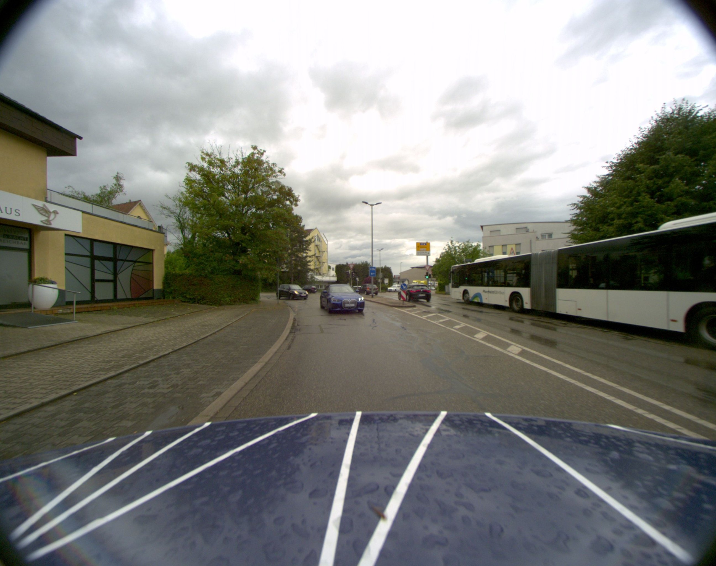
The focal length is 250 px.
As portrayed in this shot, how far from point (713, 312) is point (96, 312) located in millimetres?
18465

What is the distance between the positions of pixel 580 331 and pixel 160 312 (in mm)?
16806

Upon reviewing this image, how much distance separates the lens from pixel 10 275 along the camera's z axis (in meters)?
8.61

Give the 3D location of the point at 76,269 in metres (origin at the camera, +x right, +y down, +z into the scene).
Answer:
(-11.91, -0.71, 10.60)

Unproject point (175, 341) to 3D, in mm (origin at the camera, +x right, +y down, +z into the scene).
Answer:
(-5081, 1539, 6962)

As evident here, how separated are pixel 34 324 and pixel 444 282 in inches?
1389

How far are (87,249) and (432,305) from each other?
1810 centimetres

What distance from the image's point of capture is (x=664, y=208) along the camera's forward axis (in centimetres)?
979

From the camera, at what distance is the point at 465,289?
56.0ft

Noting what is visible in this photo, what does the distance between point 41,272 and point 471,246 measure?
1325 inches

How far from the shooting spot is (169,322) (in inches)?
391

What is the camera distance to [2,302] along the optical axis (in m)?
8.37

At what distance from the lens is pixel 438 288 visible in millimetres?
39844

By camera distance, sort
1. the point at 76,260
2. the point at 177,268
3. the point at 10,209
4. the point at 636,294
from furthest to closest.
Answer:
the point at 177,268 > the point at 76,260 > the point at 10,209 > the point at 636,294

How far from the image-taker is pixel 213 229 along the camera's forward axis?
1467 cm

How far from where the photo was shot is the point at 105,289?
11762 millimetres

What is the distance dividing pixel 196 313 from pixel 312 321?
6.03 m

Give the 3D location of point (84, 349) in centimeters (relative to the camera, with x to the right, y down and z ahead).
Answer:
(-661, 153, 604)

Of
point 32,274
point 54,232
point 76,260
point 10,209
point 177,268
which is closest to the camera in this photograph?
point 10,209

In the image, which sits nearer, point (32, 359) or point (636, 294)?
point (32, 359)

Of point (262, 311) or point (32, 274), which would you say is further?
point (262, 311)

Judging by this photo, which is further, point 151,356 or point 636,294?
point 636,294

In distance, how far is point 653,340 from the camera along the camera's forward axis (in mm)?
6637
